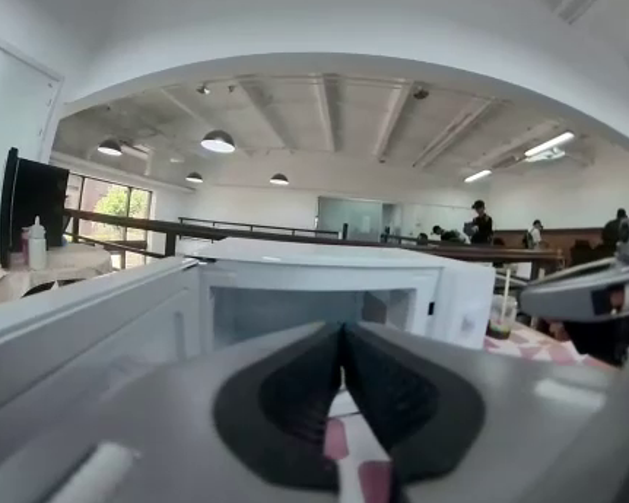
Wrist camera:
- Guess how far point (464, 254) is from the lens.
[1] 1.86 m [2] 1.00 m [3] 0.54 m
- [2]
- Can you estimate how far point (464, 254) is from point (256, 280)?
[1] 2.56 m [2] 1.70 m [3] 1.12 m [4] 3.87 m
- [3]
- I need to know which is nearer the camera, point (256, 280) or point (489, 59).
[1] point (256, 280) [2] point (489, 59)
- [1]
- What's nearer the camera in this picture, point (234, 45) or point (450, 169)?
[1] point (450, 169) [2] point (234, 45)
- [2]
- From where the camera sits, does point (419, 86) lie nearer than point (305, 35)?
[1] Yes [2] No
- [2]
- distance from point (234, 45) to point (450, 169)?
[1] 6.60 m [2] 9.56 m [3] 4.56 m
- [3]
